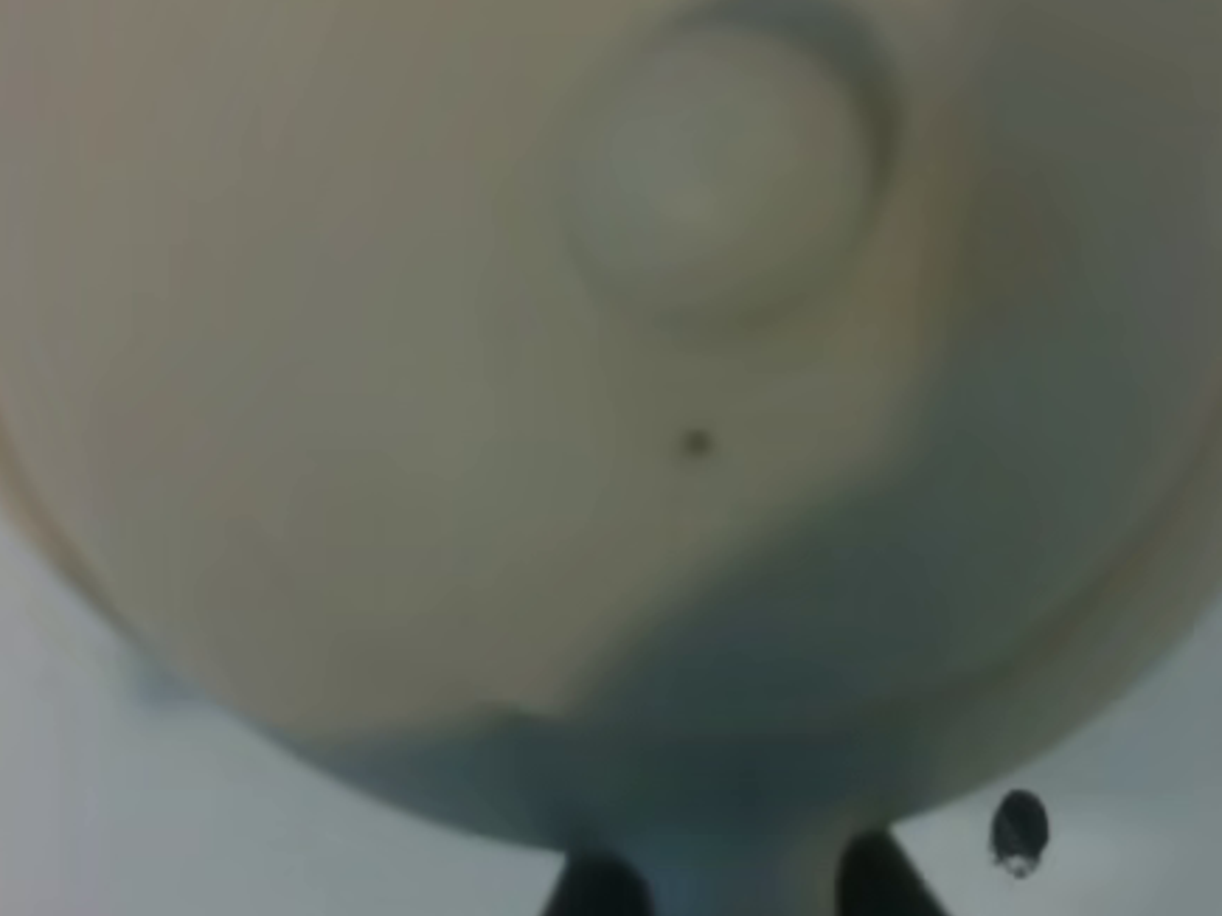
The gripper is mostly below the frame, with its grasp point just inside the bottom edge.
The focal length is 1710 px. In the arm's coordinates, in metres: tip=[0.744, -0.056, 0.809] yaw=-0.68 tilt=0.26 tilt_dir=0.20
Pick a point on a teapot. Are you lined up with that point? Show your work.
Teapot: pixel (599, 363)
Going straight down, the gripper lands at: (600, 711)
Gap right in the image ≈ 0.000 m
Gap up in the image ≈ 0.032 m
Image right, in the arm's axes = (cos(yaw), sin(yaw)) = (cos(-0.68), sin(-0.68)) = (0.778, -0.629)
Image up, in the arm's axes = (-sin(yaw), cos(yaw)) = (0.629, 0.778)
Move = gap right × image right + gap up × image up = 0.000 × (0.778, -0.629) + 0.032 × (0.629, 0.778) = (0.020, 0.025) m
Target = tip + move = (0.744, -0.056) + (0.020, 0.025) = (0.764, -0.031) m
Length of the move = √(0.020² + 0.025²) = 0.032 m
Lined up (within 0.02 m)? 0.032 ≥ 0.02, so no
